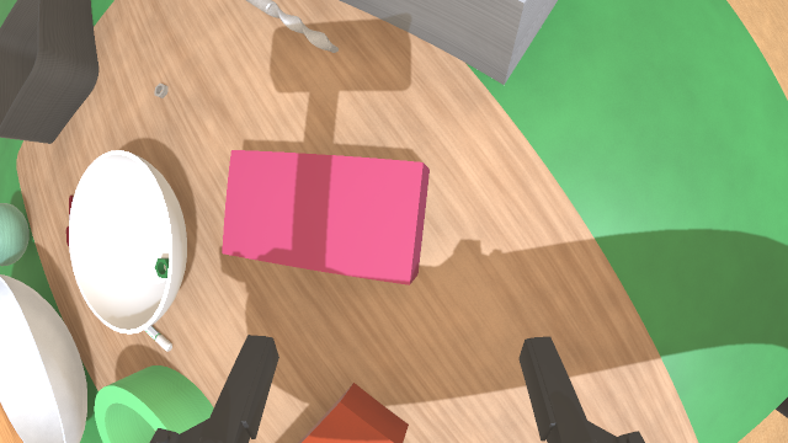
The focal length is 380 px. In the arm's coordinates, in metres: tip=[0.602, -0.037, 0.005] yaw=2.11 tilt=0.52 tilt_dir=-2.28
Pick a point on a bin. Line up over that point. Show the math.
Bin: pixel (53, 69)
Spot straight below the gripper: (427, 296)
Offset right in the image ≈ -0.288 m
Offset up in the image ≈ 0.163 m
Image right, in the arm's axes = (cos(yaw), sin(yaw)) = (cos(2.11), sin(2.11)) = (-0.513, 0.858)
Image up, in the arm's axes = (-sin(yaw), cos(yaw)) = (-0.858, -0.513)
Move = offset right · image right + offset up · image up = -0.288 · (-0.513, 0.858) + 0.163 · (-0.858, -0.513) = (0.008, -0.331) m
Goal = tip + move = (0.602, -0.037) + (0.008, -0.331) = (0.610, -0.368) m
Distance to move = √(0.008² + (-0.331)²) = 0.331 m
Lined up to begin with (within 0.02 m)? 0.331 ≥ 0.02, so no
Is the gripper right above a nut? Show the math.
Nut: pixel (161, 268)
Spot straight below the gripper: (427, 296)
Offset right in the image ≈ -0.178 m
Offset up in the image ≈ 0.007 m
Image right, in the arm's axes = (cos(yaw), sin(yaw)) = (cos(2.11), sin(2.11)) = (-0.513, 0.858)
Image up, in the arm's axes = (-sin(yaw), cos(yaw)) = (-0.858, -0.513)
Move = offset right · image right + offset up · image up = -0.178 · (-0.513, 0.858) + 0.007 · (-0.858, -0.513) = (0.085, -0.156) m
Goal = tip + move = (0.602, -0.037) + (0.085, -0.156) = (0.687, -0.193) m
Distance to move = √(0.085² + (-0.156)²) = 0.178 m
Lined up (within 0.02 m)? 0.178 ≥ 0.02, so no
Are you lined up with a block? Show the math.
Block: pixel (326, 213)
Spot straight below the gripper: (427, 296)
Offset right in the image ≈ -0.045 m
Offset up in the image ≈ 0.044 m
Image right, in the arm's axes = (cos(yaw), sin(yaw)) = (cos(2.11), sin(2.11)) = (-0.513, 0.858)
Image up, in the arm's axes = (-sin(yaw), cos(yaw)) = (-0.858, -0.513)
Move = offset right · image right + offset up · image up = -0.045 · (-0.513, 0.858) + 0.044 · (-0.858, -0.513) = (-0.015, -0.061) m
Goal = tip + move = (0.602, -0.037) + (-0.015, -0.061) = (0.587, -0.098) m
Distance to move = √((-0.015)² + (-0.061)²) = 0.063 m
Lined up (within 0.02 m)? 0.063 ≥ 0.02, so no
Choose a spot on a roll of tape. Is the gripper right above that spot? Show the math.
Roll of tape: pixel (154, 401)
Spot straight below the gripper: (427, 296)
Offset right in the image ≈ -0.170 m
Offset up in the image ≈ -0.078 m
Image right, in the arm's axes = (cos(yaw), sin(yaw)) = (cos(2.11), sin(2.11)) = (-0.513, 0.858)
Image up, in the arm's axes = (-sin(yaw), cos(yaw)) = (-0.858, -0.513)
Move = offset right · image right + offset up · image up = -0.170 · (-0.513, 0.858) + (-0.078) · (-0.858, -0.513) = (0.154, -0.106) m
Goal = tip + move = (0.602, -0.037) + (0.154, -0.106) = (0.756, -0.143) m
Distance to move = √(0.154² + (-0.106)²) = 0.187 m
Lined up (within 0.02 m)? 0.187 ≥ 0.02, so no
